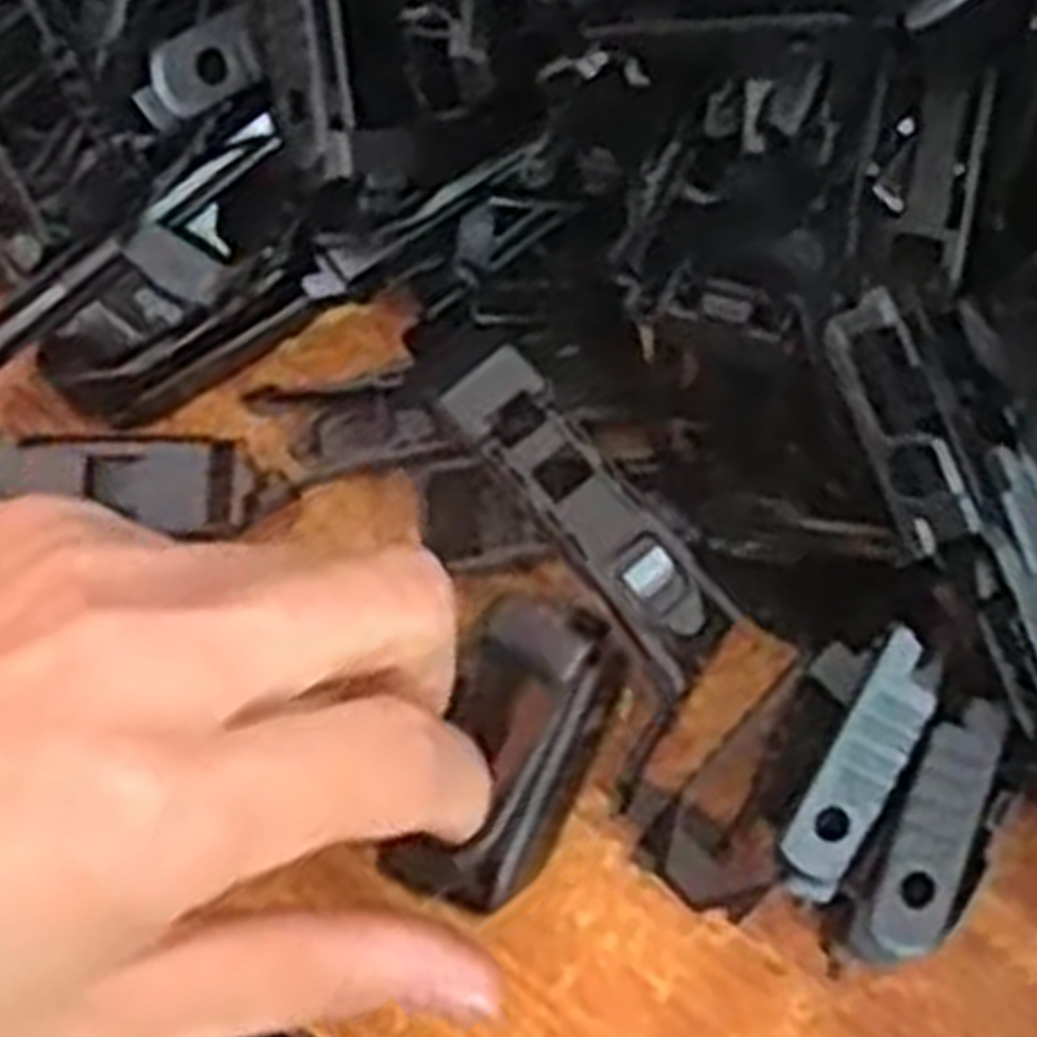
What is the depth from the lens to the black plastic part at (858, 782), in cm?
27.5
